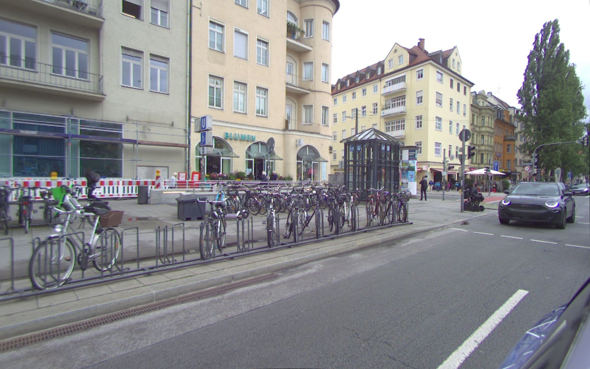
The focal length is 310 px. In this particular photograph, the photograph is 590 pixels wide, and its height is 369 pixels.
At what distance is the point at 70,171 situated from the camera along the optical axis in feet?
51.2

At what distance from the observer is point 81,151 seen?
16193mm

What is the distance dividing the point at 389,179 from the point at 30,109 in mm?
19168

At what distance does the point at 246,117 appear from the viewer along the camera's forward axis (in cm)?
2311

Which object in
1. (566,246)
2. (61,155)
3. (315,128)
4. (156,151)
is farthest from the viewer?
(315,128)

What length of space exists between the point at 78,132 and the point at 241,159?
10.1 meters

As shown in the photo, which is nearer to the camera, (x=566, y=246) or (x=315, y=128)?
(x=566, y=246)

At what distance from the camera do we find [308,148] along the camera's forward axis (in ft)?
87.8

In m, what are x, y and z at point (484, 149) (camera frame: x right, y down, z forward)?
(35.51, -5.58, 55.96)

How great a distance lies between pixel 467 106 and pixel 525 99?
1536 cm

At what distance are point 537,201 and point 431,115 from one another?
3663 cm

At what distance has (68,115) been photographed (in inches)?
599

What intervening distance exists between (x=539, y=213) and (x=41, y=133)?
20703 millimetres

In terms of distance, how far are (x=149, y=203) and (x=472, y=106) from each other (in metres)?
55.7

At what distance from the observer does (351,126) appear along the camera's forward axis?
56944 millimetres

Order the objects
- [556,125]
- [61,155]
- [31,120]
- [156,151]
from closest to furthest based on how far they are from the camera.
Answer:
[31,120]
[61,155]
[156,151]
[556,125]

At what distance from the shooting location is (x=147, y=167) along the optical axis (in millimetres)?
18471

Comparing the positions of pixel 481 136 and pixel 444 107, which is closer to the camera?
pixel 444 107

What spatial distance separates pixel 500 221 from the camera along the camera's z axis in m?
11.2

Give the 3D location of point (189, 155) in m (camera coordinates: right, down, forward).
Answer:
(-6.39, -1.53, 19.21)

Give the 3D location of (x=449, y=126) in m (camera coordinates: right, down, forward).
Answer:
(24.41, -8.03, 47.00)

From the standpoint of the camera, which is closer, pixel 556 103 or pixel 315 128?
pixel 315 128

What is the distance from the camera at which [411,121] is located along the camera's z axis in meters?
45.3
